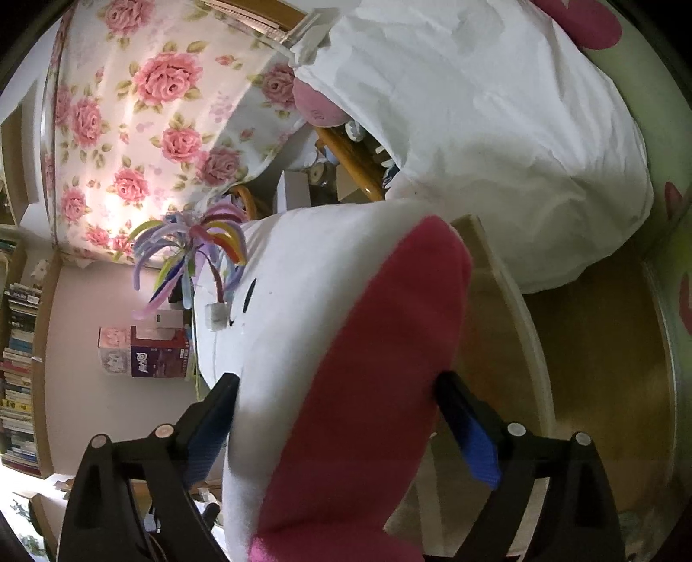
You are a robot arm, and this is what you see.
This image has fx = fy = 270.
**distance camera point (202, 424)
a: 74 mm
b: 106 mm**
a

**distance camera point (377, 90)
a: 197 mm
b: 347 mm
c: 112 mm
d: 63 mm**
b

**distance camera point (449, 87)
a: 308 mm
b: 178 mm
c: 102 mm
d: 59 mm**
a

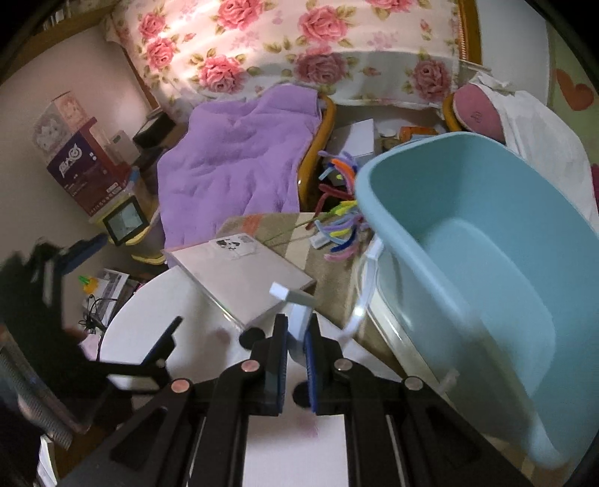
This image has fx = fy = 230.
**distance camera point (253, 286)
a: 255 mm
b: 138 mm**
a

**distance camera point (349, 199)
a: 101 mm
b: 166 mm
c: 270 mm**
c

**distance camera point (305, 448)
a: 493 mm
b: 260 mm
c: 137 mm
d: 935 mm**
c

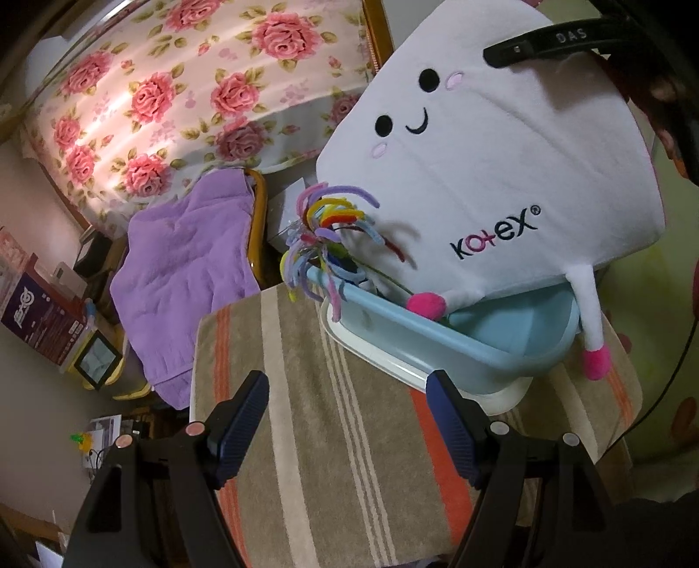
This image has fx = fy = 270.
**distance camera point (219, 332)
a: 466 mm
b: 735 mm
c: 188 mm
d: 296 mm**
a

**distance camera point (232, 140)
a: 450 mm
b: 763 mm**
b

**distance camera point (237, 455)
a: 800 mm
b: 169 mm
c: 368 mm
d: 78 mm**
d

